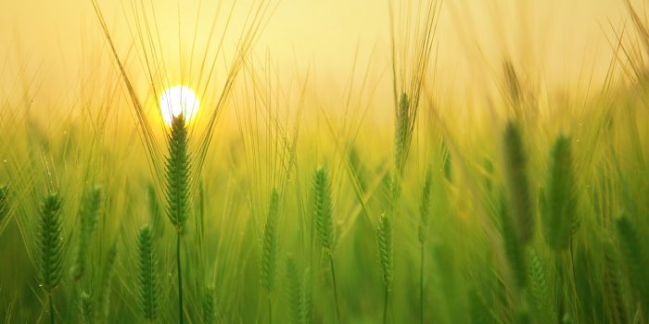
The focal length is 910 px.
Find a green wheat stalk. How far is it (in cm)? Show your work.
Location: (518, 183)
Edge pixels: (510, 121), (526, 243)
Span in the image = √((526 - 510)² + (243 - 121)²) = 123 px
Real span ≈ 7.5 cm
Depth = focal length · real span / span in the image = 910 · 7.5 / 123 = 55.5 cm
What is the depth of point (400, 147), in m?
0.705
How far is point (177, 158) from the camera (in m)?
0.684
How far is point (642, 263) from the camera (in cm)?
61.8
